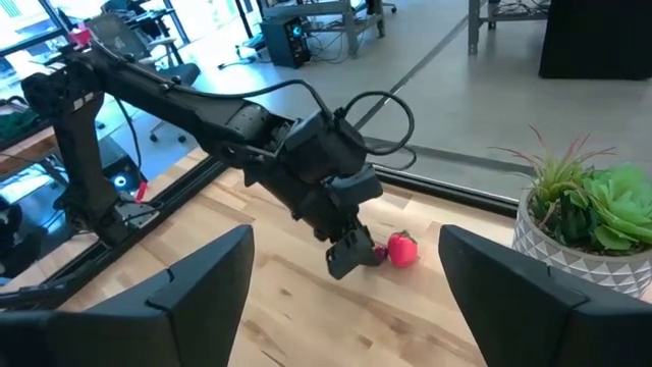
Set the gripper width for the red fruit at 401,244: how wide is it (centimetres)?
About 4.2 centimetres across.
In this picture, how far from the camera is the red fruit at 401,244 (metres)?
0.481 metres from the camera.
